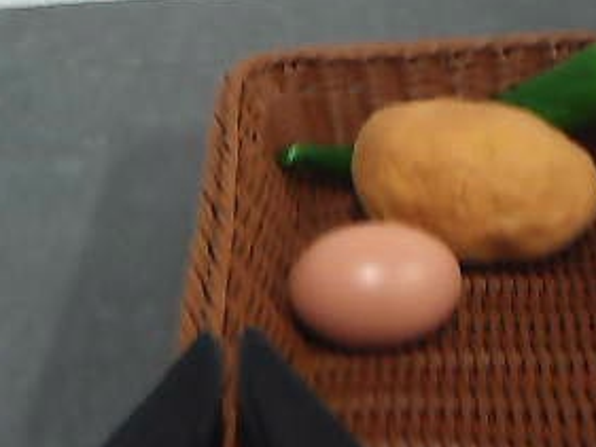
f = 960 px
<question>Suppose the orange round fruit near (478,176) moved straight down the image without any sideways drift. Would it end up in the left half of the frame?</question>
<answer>no</answer>
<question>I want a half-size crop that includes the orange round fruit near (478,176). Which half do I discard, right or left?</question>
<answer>left</answer>
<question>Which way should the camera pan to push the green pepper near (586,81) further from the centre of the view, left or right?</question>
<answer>left</answer>
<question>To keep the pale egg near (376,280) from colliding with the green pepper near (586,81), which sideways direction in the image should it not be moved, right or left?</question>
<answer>right</answer>
